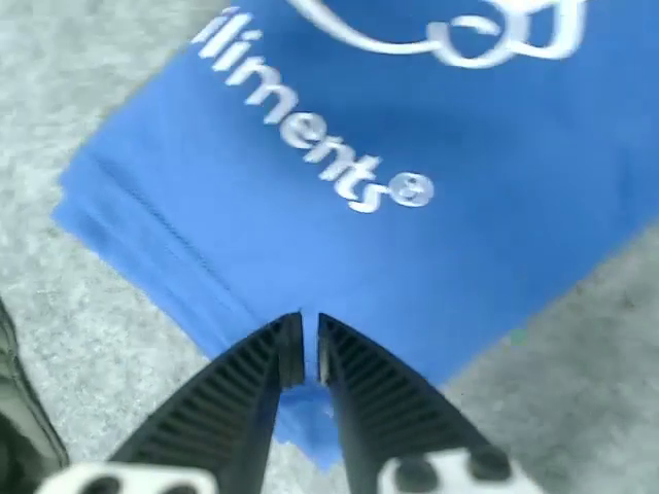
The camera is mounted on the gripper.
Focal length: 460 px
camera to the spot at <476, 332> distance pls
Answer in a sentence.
The distance between the lens and the spot at <476, 332> is 19.0 cm.
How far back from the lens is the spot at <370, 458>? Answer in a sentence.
From the viewpoint of this photo, the spot at <370, 458> is 8.2 cm away.
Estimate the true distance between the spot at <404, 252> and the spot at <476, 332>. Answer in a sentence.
The segment joining the spot at <404, 252> and the spot at <476, 332> has a length of 4.5 cm.
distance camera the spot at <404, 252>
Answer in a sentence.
The estimated depth of the spot at <404, 252> from the camera is 18.4 cm.
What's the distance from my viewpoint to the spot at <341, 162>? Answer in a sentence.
The spot at <341, 162> lies at roughly 17.5 cm from the camera.
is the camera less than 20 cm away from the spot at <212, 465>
yes
